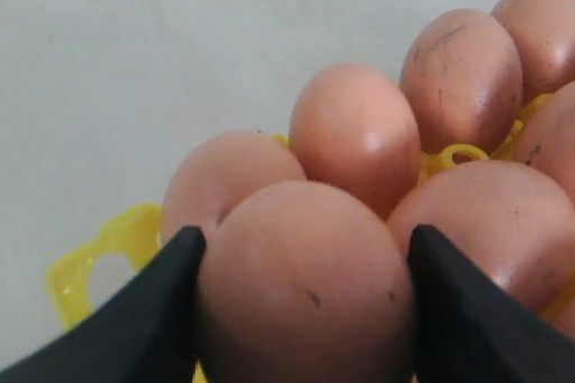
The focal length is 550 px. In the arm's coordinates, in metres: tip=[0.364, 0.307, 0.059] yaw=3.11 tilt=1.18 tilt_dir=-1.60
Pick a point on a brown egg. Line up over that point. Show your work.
Brown egg: pixel (308, 321)
Where the gripper would land: (309, 264)
Offset right in the picture ≈ -0.001 m
Offset up in the picture ≈ -0.024 m
Picture right, in the arm's axes = (cos(yaw), sin(yaw)) = (cos(3.11), sin(3.11)) = (-1.000, 0.032)
Picture up, in the arm's axes = (-sin(yaw), cos(yaw)) = (-0.032, -1.000)
Move = offset right * picture right + offset up * picture up = -0.001 * (-1.000, 0.032) + (-0.024) * (-0.032, -1.000) = (0.002, 0.024) m
New position = tip + move = (0.364, 0.307) + (0.002, 0.024) = (0.366, 0.331) m
Length of the move = sqrt(0.002^2 + 0.024^2) = 0.024 m
Already lined up (within 0.02 m)? 0.024 >= 0.02, so no
